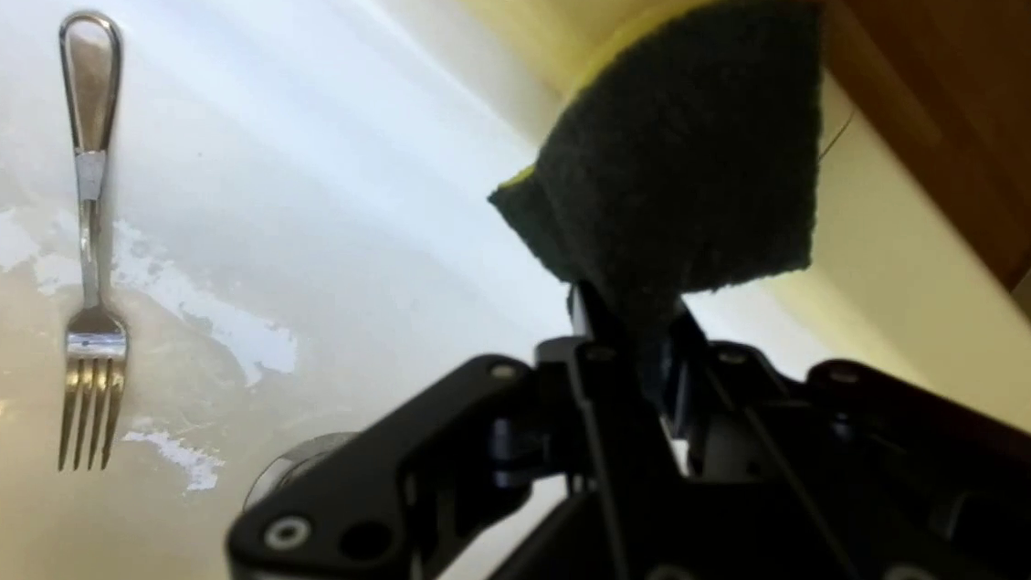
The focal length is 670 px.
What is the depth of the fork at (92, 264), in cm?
33.7
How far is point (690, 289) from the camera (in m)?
0.144
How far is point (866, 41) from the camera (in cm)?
120.4
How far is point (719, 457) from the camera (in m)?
0.116
